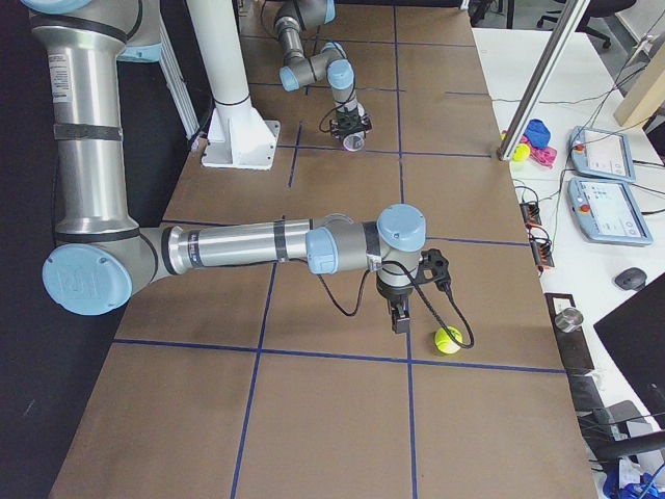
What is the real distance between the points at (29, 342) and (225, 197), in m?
0.684
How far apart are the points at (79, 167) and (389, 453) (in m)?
0.841
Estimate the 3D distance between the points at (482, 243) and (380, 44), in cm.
125.4
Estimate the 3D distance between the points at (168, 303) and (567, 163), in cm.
158.4
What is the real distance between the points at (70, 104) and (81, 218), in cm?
16.1
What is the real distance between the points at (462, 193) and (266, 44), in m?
1.266
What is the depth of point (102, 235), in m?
0.567
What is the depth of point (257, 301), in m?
1.105
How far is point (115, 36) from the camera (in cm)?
54.6
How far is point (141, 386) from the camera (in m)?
0.970
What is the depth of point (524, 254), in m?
1.196
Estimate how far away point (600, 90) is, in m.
1.852
